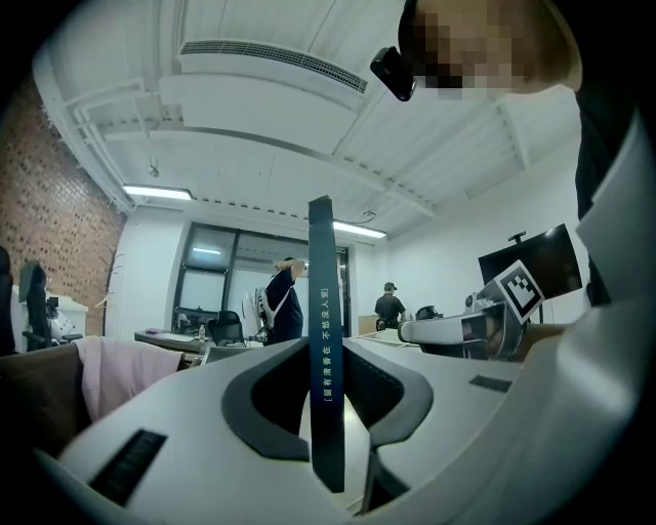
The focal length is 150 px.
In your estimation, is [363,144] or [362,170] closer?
[363,144]

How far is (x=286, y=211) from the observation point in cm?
304.0

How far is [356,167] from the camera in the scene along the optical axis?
1965mm

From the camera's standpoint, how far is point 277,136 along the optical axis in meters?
1.196

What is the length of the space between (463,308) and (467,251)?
1065 mm

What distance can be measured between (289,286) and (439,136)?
2.533 meters

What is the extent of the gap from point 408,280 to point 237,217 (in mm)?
4059

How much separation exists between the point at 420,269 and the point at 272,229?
348.8cm

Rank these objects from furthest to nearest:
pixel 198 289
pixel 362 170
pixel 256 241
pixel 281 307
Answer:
pixel 256 241 → pixel 198 289 → pixel 362 170 → pixel 281 307

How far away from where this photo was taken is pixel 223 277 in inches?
104.29

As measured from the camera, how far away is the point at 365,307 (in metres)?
3.845

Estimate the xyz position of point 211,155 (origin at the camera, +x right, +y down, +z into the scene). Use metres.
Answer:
(-1.568, -1.436, 1.553)

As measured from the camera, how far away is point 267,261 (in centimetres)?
317.7

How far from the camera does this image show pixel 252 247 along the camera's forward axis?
122.29 inches

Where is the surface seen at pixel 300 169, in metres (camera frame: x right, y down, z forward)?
(-0.380, -1.309, 2.003)

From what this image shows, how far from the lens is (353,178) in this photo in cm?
202.5

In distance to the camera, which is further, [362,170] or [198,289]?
[198,289]
